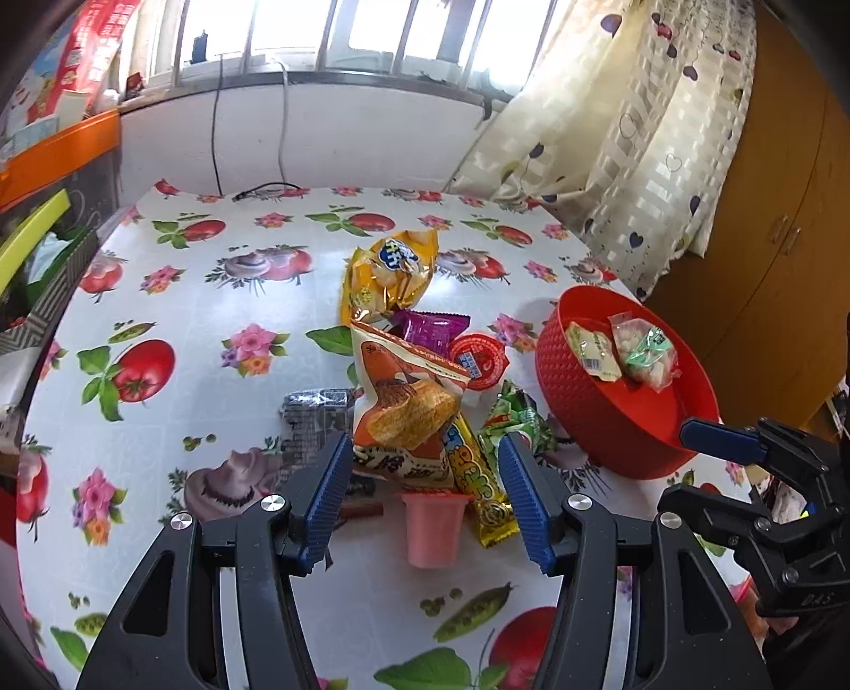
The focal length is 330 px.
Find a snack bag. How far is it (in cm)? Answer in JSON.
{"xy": [411, 396], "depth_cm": 15.8}
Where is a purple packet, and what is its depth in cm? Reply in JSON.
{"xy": [426, 329], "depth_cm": 24.8}
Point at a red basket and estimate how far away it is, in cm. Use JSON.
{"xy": [627, 425], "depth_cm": 19.7}
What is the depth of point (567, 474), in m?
0.220
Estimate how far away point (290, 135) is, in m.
0.459
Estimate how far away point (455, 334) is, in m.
0.251
